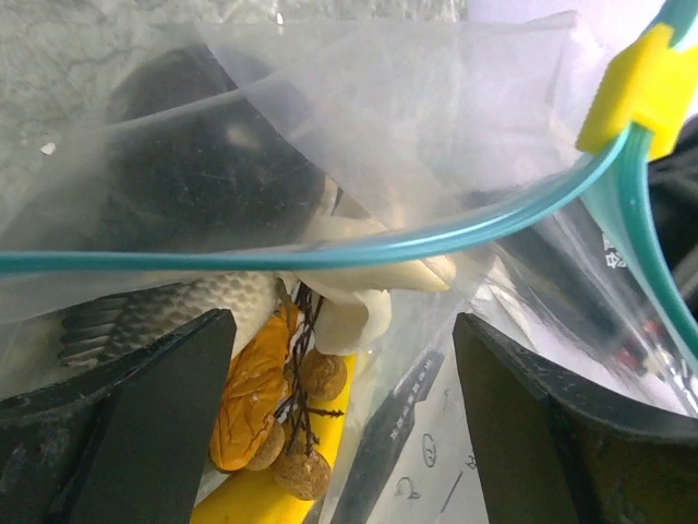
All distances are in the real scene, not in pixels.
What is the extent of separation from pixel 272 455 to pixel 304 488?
21 mm

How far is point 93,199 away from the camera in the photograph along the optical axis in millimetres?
166

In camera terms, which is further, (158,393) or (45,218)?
(45,218)

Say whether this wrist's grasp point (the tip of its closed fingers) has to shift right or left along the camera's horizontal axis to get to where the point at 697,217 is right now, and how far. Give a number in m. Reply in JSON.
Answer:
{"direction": "right", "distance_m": 0.118}

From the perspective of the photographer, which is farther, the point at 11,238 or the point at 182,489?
the point at 11,238

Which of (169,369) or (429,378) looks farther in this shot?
(429,378)

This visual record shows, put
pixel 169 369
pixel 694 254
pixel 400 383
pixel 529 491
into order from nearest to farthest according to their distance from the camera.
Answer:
pixel 529 491
pixel 169 369
pixel 694 254
pixel 400 383

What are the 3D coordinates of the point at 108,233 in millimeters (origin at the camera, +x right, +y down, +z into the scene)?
(-85, -10, 168)

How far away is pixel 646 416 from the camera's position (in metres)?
0.069

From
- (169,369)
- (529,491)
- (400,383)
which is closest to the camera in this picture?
(529,491)

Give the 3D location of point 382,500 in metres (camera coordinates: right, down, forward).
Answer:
(0.026, 0.186, 0.364)

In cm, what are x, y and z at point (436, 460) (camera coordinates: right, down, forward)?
(7.0, 15.6, 36.8)

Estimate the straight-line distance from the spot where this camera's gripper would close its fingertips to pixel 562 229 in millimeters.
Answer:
80

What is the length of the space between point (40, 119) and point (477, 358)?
0.504 feet

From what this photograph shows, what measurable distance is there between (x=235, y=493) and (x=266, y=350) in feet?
0.215

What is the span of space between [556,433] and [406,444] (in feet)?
1.084

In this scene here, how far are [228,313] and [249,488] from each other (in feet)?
0.347

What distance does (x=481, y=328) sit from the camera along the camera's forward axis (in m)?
0.124

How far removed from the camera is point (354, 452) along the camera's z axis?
1.138 feet

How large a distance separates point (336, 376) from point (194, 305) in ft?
0.264

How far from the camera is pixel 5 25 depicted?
142 mm

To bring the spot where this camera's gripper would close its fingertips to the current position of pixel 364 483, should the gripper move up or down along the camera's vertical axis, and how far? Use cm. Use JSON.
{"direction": "down", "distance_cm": 14.7}

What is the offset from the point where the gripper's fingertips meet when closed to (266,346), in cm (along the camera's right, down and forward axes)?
(-3.4, 1.9, 5.9)

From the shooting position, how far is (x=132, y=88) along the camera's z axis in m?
0.176

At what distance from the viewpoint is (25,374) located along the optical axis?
0.159 metres

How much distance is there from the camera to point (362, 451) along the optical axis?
1.159 ft

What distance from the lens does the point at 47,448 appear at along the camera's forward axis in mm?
64
